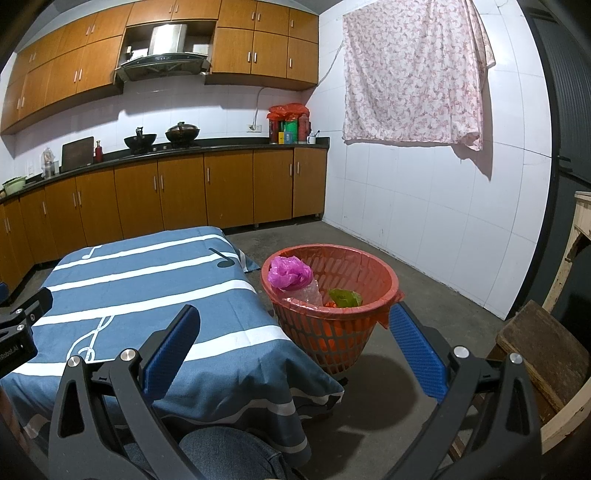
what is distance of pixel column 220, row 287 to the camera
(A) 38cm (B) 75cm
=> A
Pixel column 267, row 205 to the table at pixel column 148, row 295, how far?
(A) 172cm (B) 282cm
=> A
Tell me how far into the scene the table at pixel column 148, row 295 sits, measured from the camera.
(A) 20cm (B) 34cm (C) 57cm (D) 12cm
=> B
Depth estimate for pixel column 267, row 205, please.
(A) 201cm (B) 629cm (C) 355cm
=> A
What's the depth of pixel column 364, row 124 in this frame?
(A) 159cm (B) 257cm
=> A
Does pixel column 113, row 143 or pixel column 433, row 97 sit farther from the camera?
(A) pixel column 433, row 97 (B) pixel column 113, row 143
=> B
